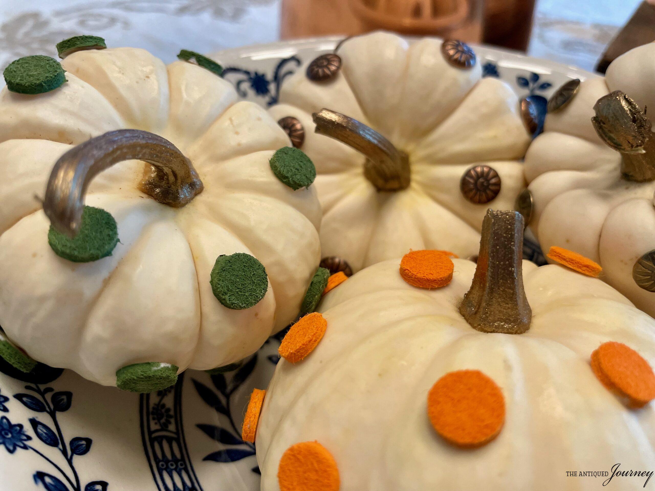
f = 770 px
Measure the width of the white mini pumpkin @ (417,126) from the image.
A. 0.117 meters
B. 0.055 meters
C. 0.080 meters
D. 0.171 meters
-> C
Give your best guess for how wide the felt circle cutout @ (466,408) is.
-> 0.018 meters
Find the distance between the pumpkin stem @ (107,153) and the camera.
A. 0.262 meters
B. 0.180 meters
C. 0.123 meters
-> B
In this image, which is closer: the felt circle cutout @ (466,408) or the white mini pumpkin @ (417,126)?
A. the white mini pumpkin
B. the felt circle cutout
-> B
